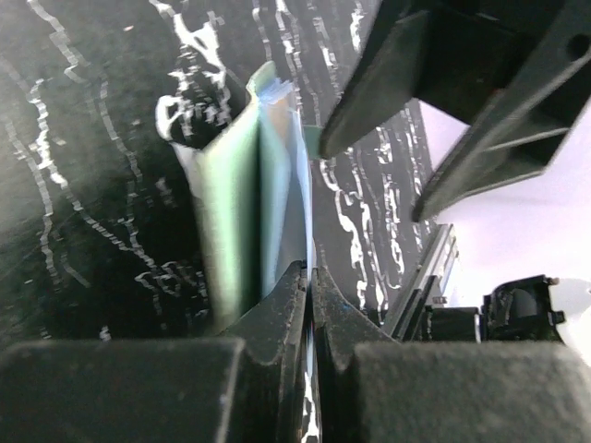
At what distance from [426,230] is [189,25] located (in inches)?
17.63

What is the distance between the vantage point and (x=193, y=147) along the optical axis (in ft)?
0.613

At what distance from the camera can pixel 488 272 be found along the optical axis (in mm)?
704

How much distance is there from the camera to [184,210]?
177mm

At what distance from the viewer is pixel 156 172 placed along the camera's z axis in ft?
0.546

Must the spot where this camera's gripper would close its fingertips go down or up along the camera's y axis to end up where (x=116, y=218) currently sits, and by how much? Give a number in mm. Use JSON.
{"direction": "up", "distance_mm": 20}

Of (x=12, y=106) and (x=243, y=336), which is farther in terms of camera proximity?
(x=12, y=106)

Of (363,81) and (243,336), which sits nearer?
(243,336)

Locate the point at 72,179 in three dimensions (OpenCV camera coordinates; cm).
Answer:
(-7.4, -1.4, 13.6)

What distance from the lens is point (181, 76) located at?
18.6 centimetres

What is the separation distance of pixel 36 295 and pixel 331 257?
7.87 inches

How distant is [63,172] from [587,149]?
67.2cm

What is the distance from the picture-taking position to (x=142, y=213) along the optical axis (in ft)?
0.520

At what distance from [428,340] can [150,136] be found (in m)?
0.379

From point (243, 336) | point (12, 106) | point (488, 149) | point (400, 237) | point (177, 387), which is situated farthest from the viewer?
point (400, 237)

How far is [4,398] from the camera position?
0.104 ft

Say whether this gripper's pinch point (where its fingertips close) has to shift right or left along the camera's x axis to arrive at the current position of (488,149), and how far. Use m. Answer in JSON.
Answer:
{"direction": "right", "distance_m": 0.072}

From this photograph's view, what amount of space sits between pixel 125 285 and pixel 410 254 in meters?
0.383

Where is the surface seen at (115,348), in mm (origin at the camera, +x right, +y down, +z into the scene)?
(-15, 11, 34)

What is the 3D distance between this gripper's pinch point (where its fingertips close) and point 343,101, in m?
0.077

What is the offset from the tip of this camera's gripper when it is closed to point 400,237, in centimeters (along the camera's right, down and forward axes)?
(11.4, -0.1, 29.8)

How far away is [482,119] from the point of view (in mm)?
149

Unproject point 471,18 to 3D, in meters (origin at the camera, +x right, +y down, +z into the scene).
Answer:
(0.080, -0.093, 0.178)

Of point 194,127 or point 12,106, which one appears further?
point 194,127

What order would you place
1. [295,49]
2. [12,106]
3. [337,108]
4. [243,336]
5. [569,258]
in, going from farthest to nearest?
1. [569,258]
2. [295,49]
3. [337,108]
4. [12,106]
5. [243,336]

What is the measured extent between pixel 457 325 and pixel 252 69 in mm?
352

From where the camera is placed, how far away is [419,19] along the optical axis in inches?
6.89
